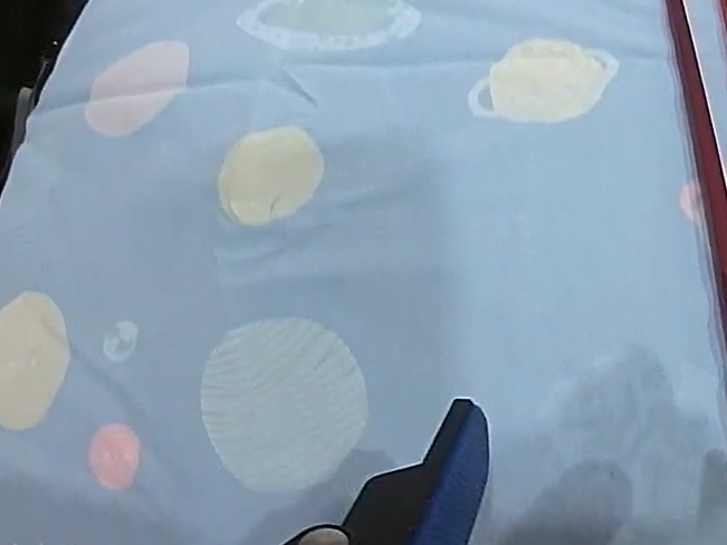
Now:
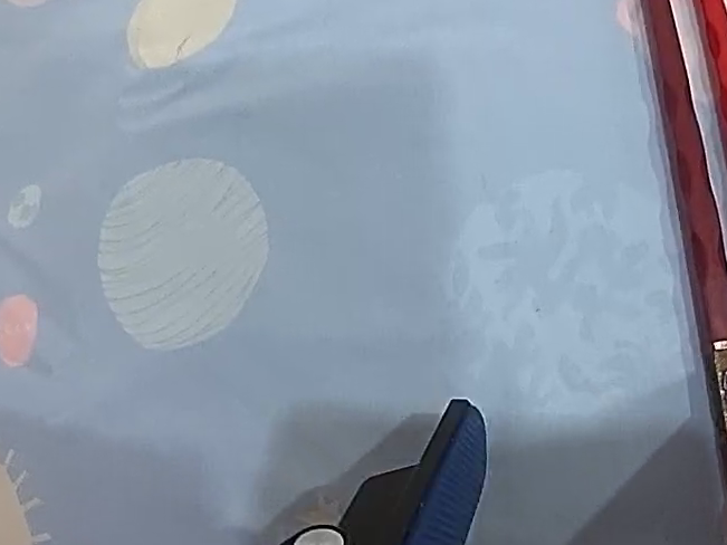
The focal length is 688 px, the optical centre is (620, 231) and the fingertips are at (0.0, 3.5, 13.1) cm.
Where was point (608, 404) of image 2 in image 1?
out of view
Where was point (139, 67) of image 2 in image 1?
[232, 221]
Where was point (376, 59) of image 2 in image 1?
[462, 239]
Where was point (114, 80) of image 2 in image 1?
[208, 231]
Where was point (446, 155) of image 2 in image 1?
[529, 335]
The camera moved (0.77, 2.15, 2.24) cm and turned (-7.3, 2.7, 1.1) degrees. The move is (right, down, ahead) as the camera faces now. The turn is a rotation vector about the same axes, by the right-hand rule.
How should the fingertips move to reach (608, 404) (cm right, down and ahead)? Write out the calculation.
Same point in image 1: out of view, so can't triangulate
Estimated depth: about 13.1 cm
Right of the camera = (x - centre x) * depth / focal length = (608 - 620) * 13.1 / 688 = -0.2 cm
Down from the camera = (y - centre y) * depth / focal length = (404 - 231) * 13.1 / 688 = 3.3 cm
From the fingertips = (right, down, depth) - fingertips = (-0.2, 3.3, 13.1) - (0.0, 3.5, 13.1) = (-0.2, -0.2, 0.0) cm
If I closed now, would that point be between the fingertips? yes
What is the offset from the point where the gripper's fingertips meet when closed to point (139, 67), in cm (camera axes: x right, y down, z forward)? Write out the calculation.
Same point in image 1: (232, 221)
Lens distortion: too large to triangulate
Estimated depth: about 15.0 cm
Right of the camera: about -13.1 cm
Down from the camera: about -4.5 cm
From the fingertips = (right, down, depth) - fingertips = (-13.1, -4.5, 15.0) - (0.0, 3.5, 13.1) = (-13.1, -8.0, 1.9) cm
If I closed now, would that point be between the fingertips? no
